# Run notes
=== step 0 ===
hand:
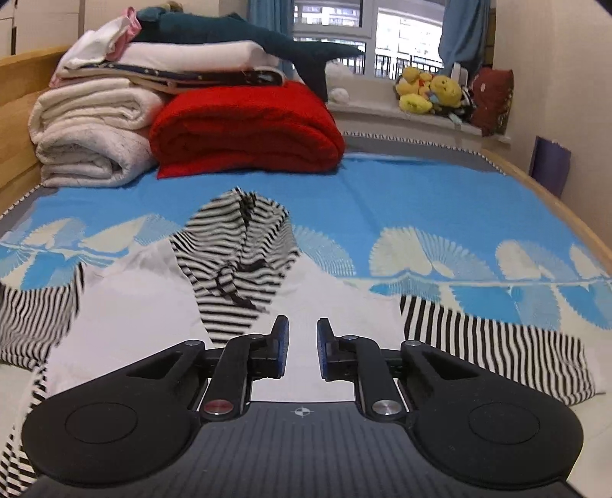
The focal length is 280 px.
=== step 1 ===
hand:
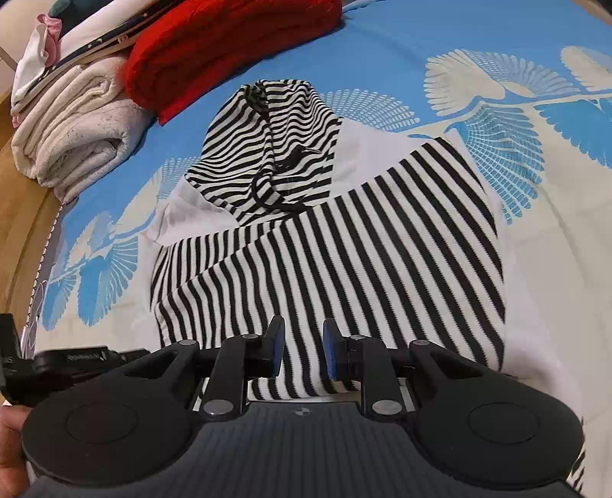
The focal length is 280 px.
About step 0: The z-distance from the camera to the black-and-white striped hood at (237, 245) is 486 mm.
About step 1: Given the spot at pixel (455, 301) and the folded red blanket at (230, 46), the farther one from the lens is the folded red blanket at (230, 46).
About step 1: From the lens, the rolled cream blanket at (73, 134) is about 567 mm away.
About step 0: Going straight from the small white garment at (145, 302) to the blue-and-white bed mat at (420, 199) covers 666 mm.
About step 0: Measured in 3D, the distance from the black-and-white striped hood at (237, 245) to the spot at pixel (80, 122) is 760 mm.
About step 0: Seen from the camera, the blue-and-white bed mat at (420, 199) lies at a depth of 698 mm.
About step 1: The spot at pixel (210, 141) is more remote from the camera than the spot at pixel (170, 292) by 98 mm.
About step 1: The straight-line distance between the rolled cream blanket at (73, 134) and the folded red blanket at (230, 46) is 513 mm.
